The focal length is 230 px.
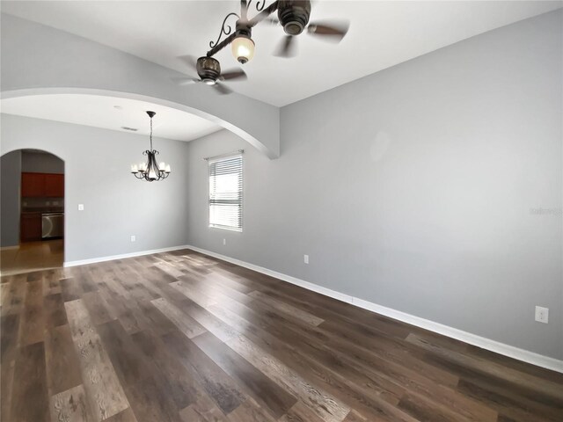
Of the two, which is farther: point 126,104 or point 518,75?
point 126,104

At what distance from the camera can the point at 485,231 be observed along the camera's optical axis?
2.17 meters

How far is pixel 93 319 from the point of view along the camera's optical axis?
264 cm

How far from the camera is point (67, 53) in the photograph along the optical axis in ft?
7.16

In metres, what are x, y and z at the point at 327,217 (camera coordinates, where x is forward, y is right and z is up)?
(3.35, 0.67, -0.10)

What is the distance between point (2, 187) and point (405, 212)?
31.7 ft

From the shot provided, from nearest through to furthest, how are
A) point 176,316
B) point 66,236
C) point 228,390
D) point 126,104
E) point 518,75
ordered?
point 228,390
point 518,75
point 176,316
point 126,104
point 66,236

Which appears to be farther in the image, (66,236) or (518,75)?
(66,236)

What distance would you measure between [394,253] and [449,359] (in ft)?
3.50

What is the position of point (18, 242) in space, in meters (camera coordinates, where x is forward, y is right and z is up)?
(6.54, -7.41, -0.88)

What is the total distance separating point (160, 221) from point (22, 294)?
3.00m

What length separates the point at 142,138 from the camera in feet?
18.7

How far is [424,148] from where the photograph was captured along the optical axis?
98.3 inches

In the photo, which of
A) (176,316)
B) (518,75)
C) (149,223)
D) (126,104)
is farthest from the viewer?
(149,223)

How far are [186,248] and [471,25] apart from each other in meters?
6.75

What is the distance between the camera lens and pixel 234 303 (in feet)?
10.0

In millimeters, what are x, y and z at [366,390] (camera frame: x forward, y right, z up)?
(1678, 614, -1301)

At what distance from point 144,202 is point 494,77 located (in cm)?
660

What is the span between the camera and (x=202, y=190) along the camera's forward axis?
6004 millimetres

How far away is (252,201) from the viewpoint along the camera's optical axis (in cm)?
454

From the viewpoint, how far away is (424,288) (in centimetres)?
251

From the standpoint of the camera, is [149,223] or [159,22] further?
[149,223]

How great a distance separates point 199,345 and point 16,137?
5295mm
